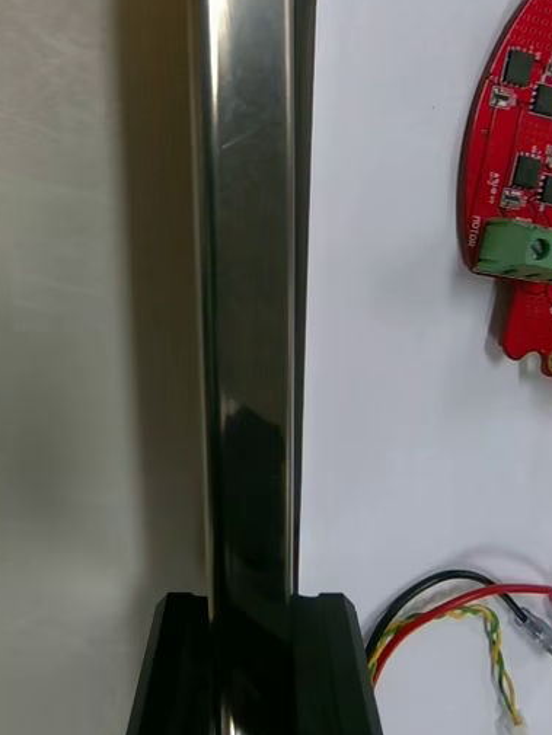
- distance from camera to the point at (468,131): 4.4 in
- nearer of the point at (372,194) and the point at (529,434): the point at (372,194)
- the circuit board located at (546,187) observed depth: 4.8 in
